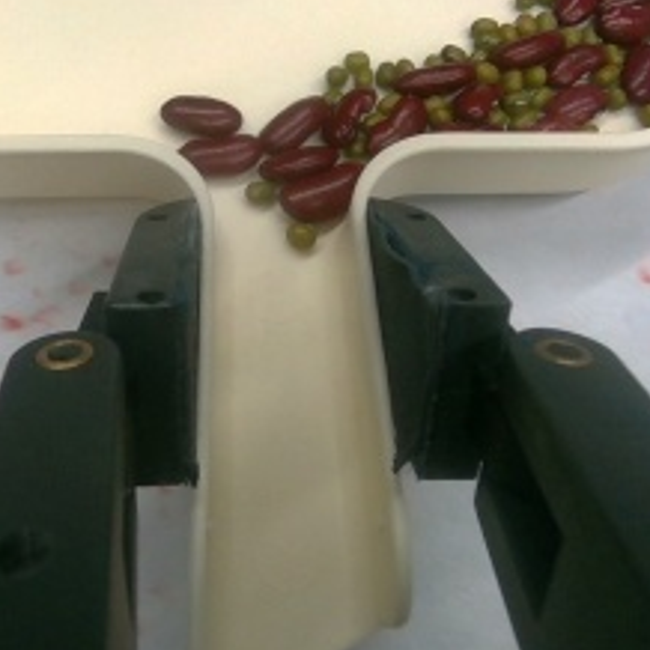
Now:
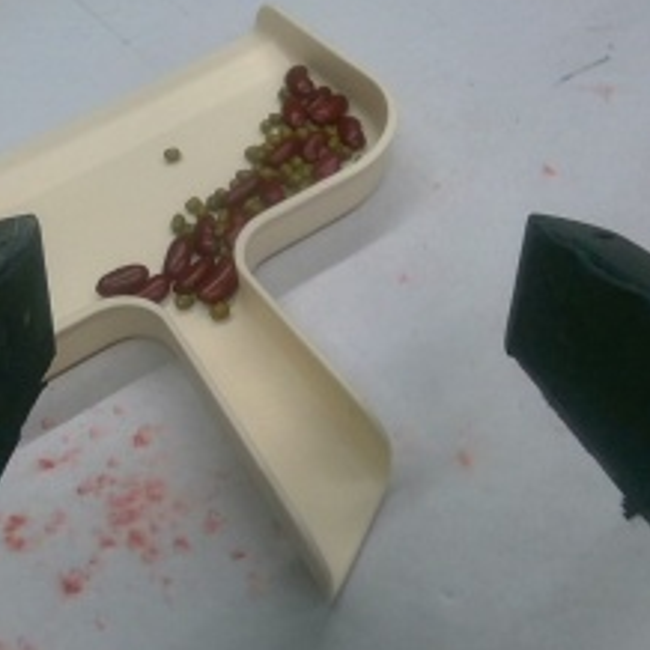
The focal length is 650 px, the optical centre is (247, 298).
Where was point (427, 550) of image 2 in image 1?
hidden
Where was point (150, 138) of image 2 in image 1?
out of view
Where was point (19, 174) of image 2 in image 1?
out of view
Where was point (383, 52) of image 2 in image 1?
out of view
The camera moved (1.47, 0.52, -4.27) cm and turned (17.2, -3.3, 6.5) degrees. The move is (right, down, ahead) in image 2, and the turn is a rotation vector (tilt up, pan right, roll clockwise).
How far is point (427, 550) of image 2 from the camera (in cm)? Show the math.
In image 1: hidden, so can't triangulate
Depth by eye ~ 13.9 cm
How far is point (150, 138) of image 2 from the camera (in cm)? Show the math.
In image 1: out of view, so can't triangulate
Depth by eye ~ 23.1 cm
